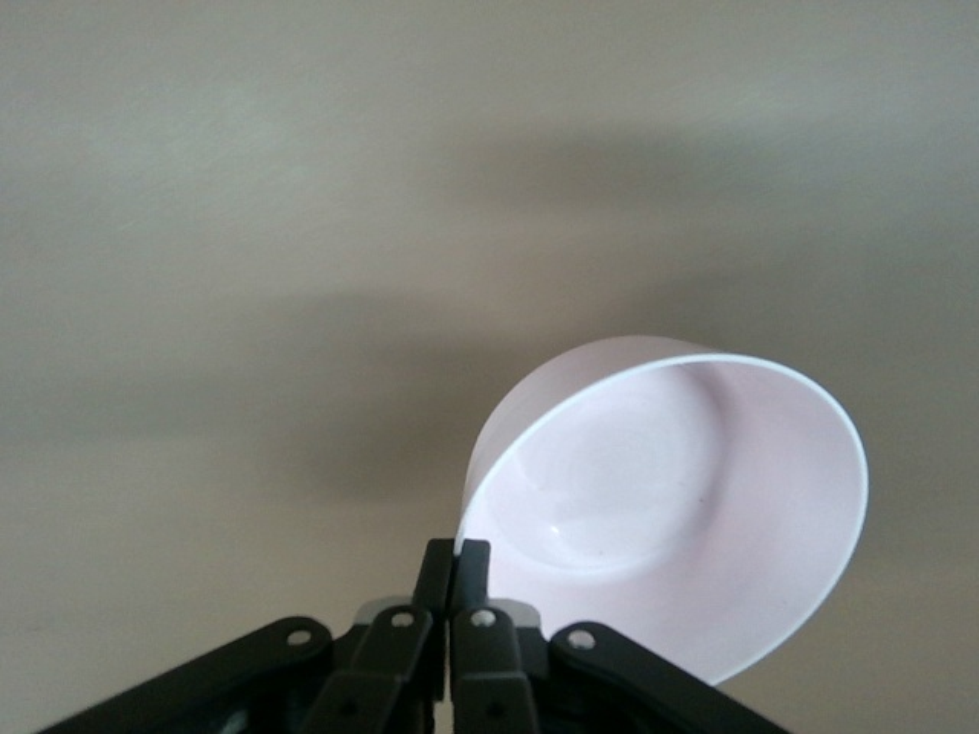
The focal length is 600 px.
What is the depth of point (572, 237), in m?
0.287
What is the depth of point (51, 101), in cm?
25.4
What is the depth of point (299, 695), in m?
0.108
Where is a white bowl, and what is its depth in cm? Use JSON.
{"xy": [667, 490], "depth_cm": 20.9}
